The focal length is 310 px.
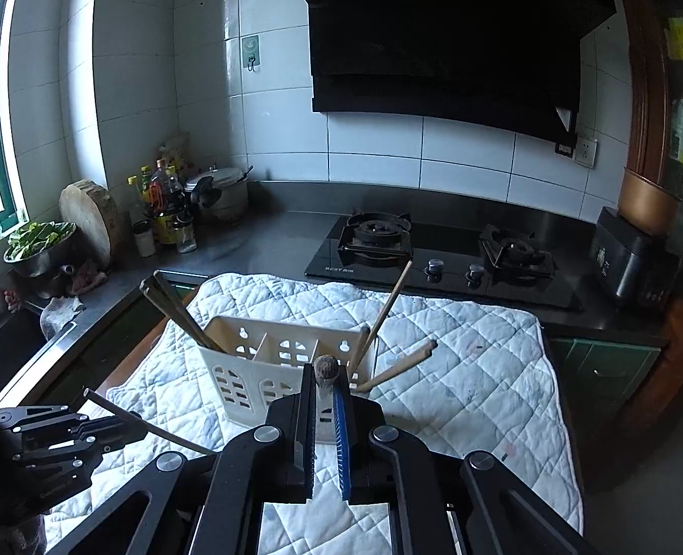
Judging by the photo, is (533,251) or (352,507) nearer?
(352,507)

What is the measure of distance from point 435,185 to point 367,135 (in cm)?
29.2

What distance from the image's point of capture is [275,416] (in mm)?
91

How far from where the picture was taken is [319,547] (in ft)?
0.777

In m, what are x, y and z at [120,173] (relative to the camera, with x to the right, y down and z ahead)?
(-0.761, -0.382, 0.851)

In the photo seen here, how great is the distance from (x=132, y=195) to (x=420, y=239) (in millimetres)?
999

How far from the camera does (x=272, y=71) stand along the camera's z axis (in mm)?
939

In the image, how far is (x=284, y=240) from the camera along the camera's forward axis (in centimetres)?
94.5

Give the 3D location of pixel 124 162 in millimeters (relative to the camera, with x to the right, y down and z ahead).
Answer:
(-756, -425, 860)

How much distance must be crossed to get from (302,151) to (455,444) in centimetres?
104.0

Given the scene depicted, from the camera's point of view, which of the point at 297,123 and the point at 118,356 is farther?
the point at 297,123

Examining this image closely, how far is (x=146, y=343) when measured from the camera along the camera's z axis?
517 mm

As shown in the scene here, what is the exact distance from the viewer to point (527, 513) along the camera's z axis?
4.5 centimetres

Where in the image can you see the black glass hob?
(448, 266)

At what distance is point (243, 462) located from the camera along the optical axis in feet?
0.209

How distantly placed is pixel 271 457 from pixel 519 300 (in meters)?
0.761

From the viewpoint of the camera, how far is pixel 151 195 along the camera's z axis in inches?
33.71

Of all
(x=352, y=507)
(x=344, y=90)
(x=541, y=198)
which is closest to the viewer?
(x=352, y=507)
